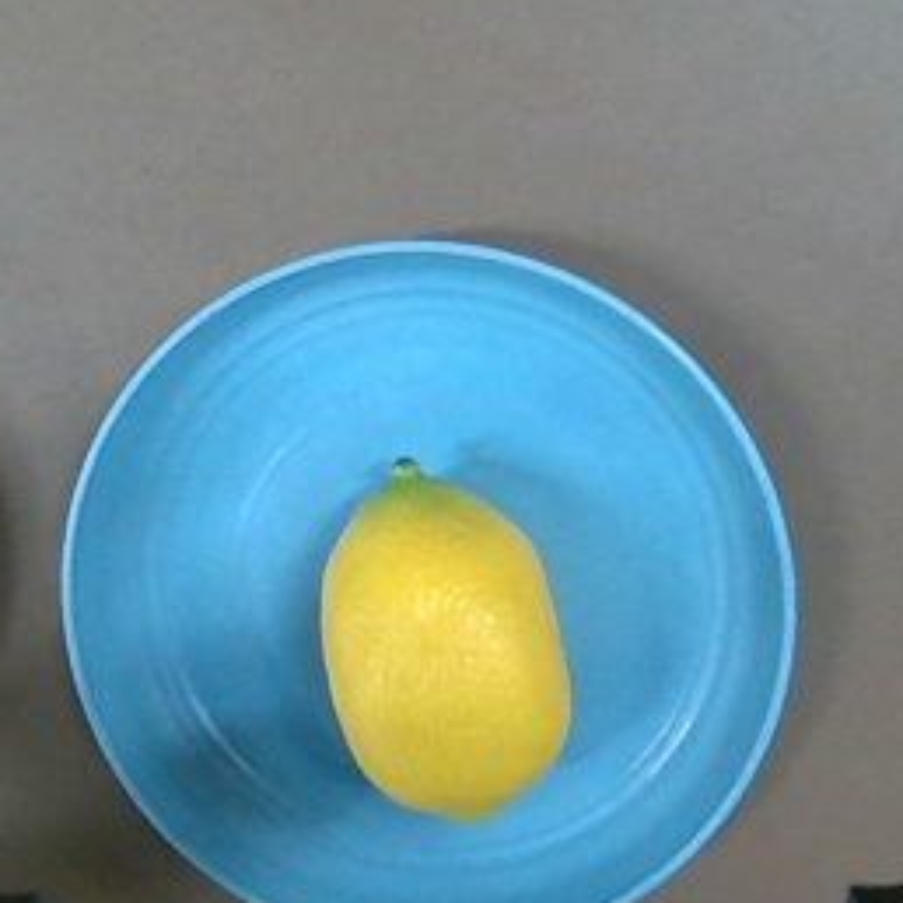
<question>Which is less likely to get stuck when fed through a small hole, the lemon or the blue plate at (488, 365)?</question>
<answer>the lemon</answer>
<question>Would it be wrong to call the lemon the larger one compared with the blue plate at (488, 365)?</question>
<answer>yes</answer>
